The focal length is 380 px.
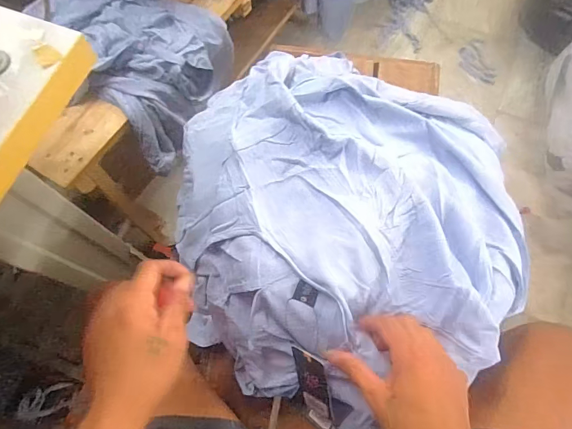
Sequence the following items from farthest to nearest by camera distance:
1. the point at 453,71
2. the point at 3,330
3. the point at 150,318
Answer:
the point at 453,71, the point at 3,330, the point at 150,318

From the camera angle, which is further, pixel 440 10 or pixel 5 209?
pixel 440 10

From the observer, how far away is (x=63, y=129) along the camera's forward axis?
2.239 ft

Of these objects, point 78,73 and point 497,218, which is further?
point 497,218

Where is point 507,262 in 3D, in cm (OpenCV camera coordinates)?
(25.6, 5.6, 45.4)

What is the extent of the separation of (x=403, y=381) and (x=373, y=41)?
125.7 centimetres

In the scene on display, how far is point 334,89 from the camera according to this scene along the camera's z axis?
47.4 centimetres

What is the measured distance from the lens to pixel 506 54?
132.5 centimetres

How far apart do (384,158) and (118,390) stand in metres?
0.364

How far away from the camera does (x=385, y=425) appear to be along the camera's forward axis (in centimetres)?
36.0

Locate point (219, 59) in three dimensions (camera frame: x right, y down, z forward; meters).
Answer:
(-0.141, -0.324, 0.805)

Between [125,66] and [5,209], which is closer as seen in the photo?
[5,209]

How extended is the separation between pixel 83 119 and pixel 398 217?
23.15 inches

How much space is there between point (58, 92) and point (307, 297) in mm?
336

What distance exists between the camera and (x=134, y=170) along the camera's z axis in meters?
1.030

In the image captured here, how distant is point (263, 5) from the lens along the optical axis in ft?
3.695

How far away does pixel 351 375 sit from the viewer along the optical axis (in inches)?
15.29

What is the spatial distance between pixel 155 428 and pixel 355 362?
24.2cm

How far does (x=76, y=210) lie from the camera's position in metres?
0.601

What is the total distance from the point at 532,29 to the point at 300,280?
1.401 meters

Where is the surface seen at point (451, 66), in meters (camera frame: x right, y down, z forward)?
(0.554, -0.496, 1.323)

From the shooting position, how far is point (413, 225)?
0.443m

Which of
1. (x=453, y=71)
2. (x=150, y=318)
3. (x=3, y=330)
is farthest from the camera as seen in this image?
(x=453, y=71)
